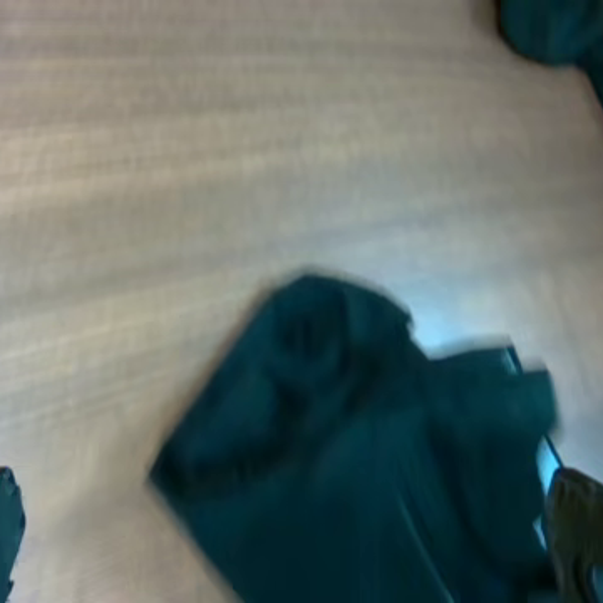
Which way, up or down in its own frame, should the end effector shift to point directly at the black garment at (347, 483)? down
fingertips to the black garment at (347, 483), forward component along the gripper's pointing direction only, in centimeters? 14.0
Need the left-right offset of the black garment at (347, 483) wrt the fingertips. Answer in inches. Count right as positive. 1.2
